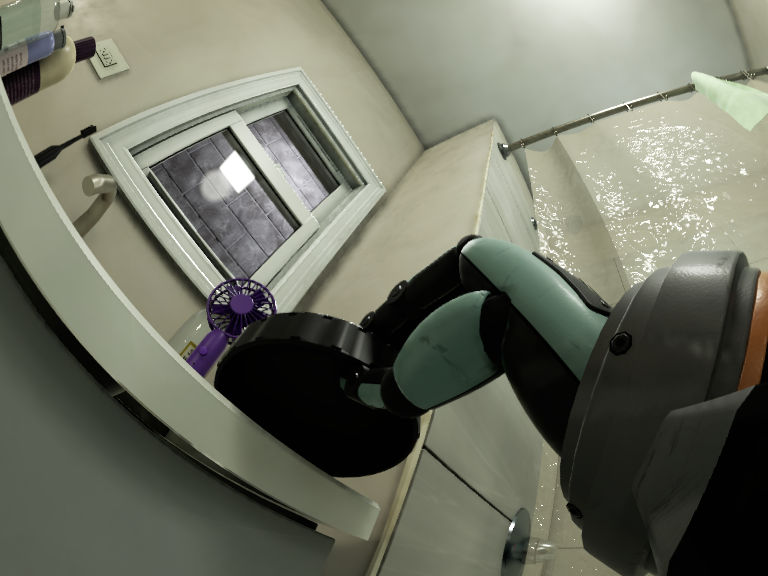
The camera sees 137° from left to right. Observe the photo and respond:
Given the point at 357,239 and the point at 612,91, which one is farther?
the point at 612,91

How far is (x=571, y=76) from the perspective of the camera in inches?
42.55

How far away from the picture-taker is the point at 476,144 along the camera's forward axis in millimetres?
1097

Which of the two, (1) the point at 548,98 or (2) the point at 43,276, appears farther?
(1) the point at 548,98

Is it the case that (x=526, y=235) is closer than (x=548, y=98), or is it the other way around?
(x=526, y=235)

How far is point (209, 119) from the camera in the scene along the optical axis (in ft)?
2.07

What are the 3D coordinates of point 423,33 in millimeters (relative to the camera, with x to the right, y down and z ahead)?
(187, -1206, 1187)

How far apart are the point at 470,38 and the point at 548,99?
1.518ft

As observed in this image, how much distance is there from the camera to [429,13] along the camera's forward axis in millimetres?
1109

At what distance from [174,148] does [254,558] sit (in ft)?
2.39

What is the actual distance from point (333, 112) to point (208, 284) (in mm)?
796

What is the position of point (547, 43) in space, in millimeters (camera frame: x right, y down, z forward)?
(736, -1101, 1024)

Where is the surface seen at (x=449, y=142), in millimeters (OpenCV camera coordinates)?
(315, -701, 1424)

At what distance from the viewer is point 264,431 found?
122 mm

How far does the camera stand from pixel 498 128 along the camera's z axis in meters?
1.33

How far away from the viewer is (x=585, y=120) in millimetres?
859

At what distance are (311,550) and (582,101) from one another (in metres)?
1.73

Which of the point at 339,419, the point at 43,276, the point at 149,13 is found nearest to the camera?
the point at 43,276

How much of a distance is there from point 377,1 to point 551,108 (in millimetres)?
989

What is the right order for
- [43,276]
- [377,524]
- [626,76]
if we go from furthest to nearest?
[626,76], [377,524], [43,276]

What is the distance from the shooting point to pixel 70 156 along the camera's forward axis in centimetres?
34.8

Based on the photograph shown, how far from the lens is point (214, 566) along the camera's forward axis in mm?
88

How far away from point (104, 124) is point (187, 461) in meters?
0.68
